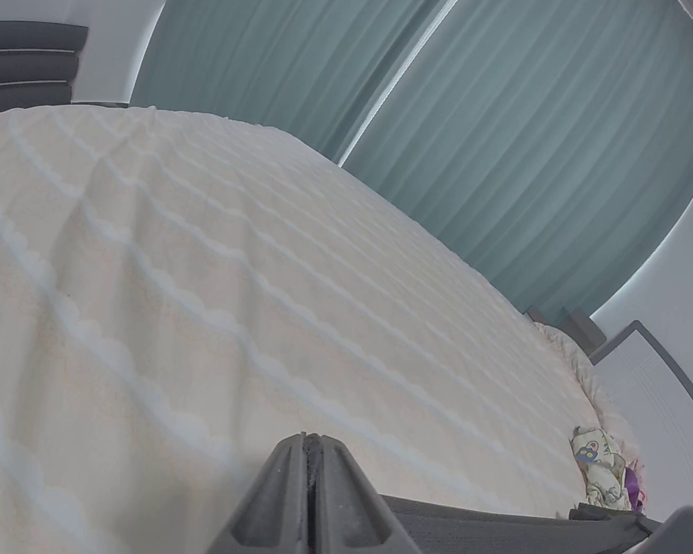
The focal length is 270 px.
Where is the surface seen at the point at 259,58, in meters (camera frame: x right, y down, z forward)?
(-0.427, -1.200, 1.202)

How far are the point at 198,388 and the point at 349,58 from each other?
155.6 centimetres

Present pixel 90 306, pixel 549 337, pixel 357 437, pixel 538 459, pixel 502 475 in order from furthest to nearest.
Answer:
pixel 549 337
pixel 538 459
pixel 502 475
pixel 357 437
pixel 90 306

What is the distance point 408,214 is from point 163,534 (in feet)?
4.918

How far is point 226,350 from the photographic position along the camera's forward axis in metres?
0.169

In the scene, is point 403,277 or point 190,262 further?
point 403,277

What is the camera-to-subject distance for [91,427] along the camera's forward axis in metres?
0.083

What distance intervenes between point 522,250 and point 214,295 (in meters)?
1.633

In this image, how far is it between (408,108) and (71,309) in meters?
1.481

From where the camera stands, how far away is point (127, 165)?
0.844 ft

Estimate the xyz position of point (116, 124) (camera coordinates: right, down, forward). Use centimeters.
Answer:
(-36.1, -26.1, 31.7)

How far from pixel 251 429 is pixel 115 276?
0.142m

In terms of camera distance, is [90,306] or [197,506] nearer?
[197,506]

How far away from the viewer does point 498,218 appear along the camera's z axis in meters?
1.364

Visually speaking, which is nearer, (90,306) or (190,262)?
(90,306)

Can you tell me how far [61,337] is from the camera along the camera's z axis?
0.101 m

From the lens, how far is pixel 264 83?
4.149 feet

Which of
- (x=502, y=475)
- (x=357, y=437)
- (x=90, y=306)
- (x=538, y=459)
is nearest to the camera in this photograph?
(x=90, y=306)

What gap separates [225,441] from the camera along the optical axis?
12.4cm

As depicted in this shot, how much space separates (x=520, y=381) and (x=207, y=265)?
61.3 centimetres

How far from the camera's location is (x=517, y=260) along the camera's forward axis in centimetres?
143.2

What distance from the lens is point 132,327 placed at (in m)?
0.136

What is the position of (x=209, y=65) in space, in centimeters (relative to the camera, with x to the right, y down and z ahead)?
(-74.0, -125.4, 123.0)
